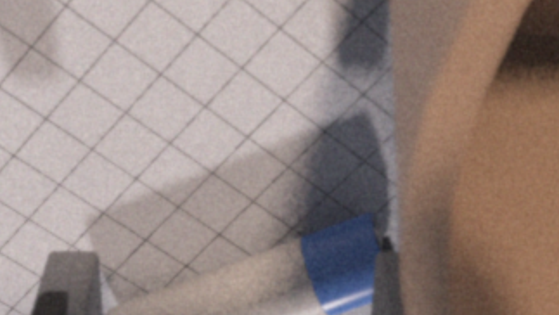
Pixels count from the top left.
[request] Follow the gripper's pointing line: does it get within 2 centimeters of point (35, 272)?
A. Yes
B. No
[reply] B. No
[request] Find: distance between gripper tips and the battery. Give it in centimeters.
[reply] 1.3 centimeters.
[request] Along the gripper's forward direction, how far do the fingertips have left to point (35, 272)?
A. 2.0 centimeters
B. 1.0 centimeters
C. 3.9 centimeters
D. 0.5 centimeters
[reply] A. 2.0 centimeters
